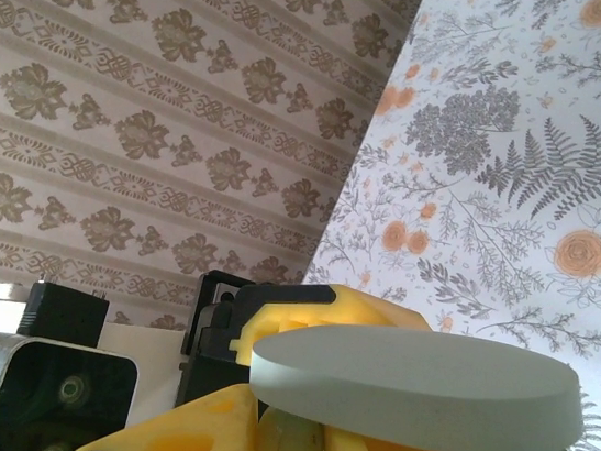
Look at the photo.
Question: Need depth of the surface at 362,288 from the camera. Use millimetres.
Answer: 568 millimetres

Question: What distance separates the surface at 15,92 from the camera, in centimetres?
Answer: 50.6 centimetres

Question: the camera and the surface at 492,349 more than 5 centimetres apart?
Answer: Yes

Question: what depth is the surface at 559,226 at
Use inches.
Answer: 15.2 inches

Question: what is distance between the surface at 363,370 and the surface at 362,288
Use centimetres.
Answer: 50.6 centimetres

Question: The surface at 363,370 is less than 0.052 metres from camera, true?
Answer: No

